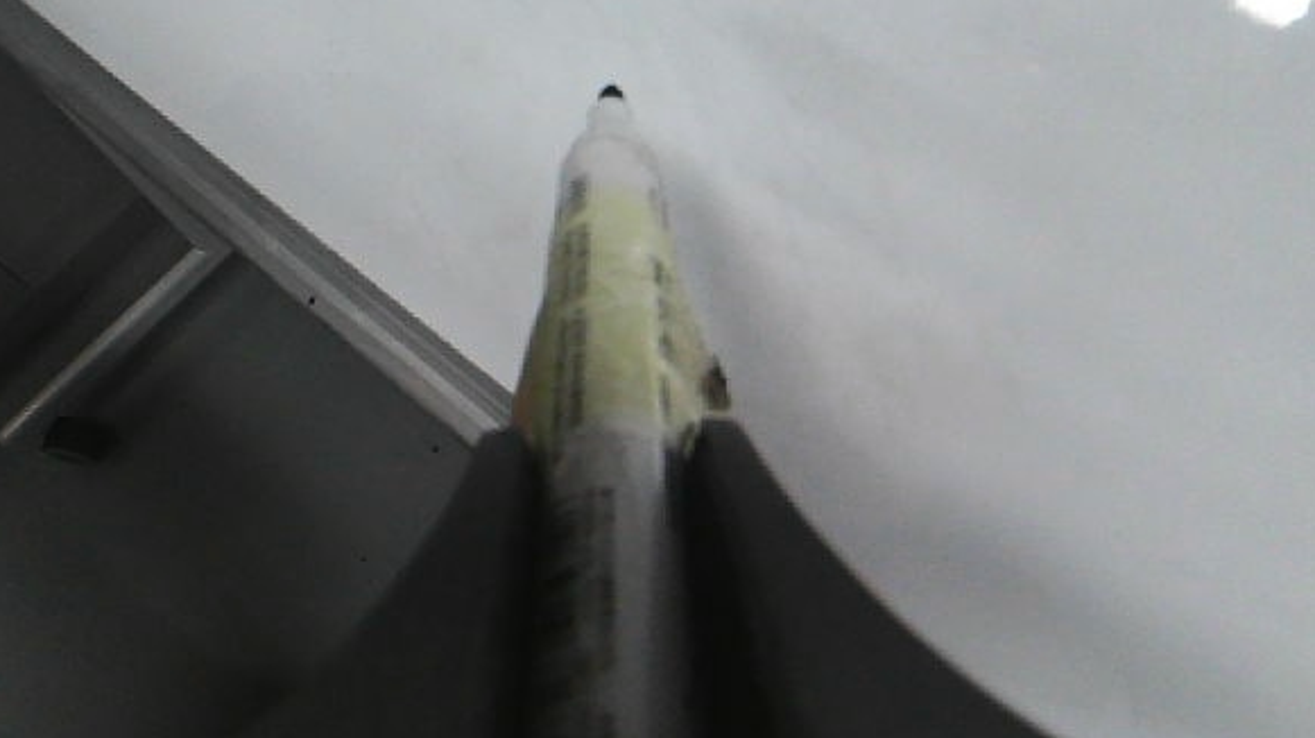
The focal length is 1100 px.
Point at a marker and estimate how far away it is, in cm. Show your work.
Pixel: (621, 376)
Edges: (519, 425), (688, 441)
Apparent size = sqrt((688 - 519)**2 + (441 - 425)**2) = 170 px
True size ~ 1.8 cm
Distance = focal length * true size / apparent size = 1100 * 1.8 / 170 = 11.6 cm
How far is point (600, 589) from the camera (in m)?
0.091
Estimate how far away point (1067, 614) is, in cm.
20.6
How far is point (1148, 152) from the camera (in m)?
0.179
